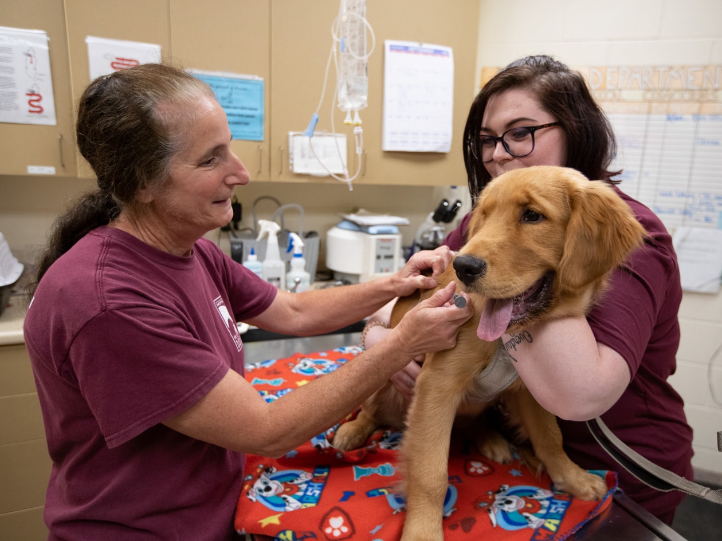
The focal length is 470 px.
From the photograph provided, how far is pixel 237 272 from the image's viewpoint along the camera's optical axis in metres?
1.49

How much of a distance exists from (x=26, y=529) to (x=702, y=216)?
393cm

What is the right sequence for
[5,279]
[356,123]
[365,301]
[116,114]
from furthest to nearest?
[356,123] → [5,279] → [365,301] → [116,114]

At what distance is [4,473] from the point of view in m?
2.08

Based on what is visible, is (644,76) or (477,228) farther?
(644,76)

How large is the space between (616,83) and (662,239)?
221 cm

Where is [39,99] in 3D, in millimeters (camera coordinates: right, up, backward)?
(-1476, 783, -2141)

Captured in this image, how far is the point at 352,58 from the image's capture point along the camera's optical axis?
2.53 m

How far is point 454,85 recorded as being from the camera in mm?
2850

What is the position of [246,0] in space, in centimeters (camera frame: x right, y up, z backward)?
(-57, 135, -233)

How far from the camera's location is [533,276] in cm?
94

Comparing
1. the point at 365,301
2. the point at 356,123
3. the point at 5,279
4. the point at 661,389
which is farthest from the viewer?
the point at 356,123

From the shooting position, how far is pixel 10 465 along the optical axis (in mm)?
2076

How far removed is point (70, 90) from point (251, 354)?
150cm

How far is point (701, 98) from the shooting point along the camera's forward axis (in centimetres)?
267

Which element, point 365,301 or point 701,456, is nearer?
point 365,301

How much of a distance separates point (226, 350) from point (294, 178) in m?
1.62

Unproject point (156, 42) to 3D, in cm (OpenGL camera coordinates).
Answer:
(-99, 110, -225)

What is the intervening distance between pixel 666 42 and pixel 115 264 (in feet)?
10.3

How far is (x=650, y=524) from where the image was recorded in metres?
1.06

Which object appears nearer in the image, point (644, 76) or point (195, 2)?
point (195, 2)

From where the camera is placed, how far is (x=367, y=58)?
8.54 feet

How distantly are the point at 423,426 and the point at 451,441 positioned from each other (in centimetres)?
37
